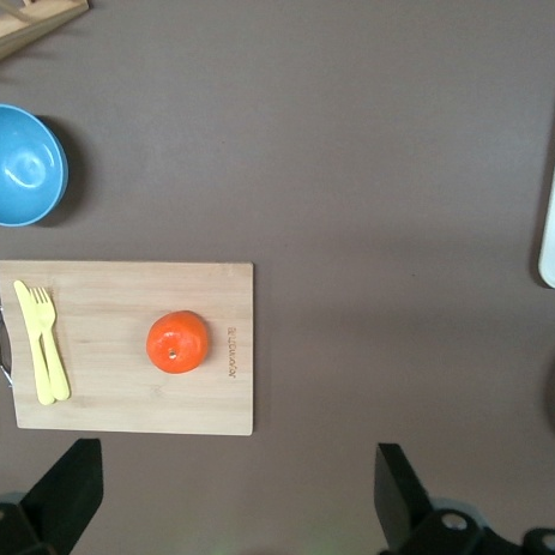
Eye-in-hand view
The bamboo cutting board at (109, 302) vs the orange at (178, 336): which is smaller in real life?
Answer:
the orange
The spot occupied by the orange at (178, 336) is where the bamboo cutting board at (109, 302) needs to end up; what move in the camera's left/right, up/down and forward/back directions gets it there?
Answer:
9.9 centimeters to the right, then 3.9 centimeters down, then 5.1 centimeters back
